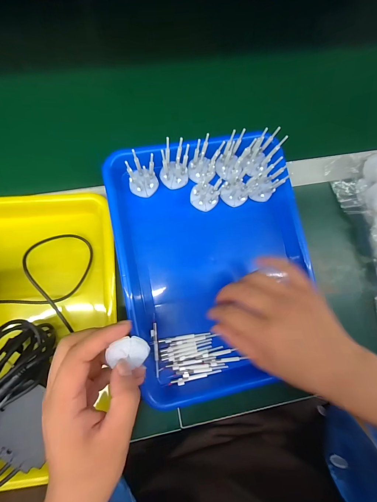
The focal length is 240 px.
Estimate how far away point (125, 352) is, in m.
0.214
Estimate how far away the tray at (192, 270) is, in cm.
33.3
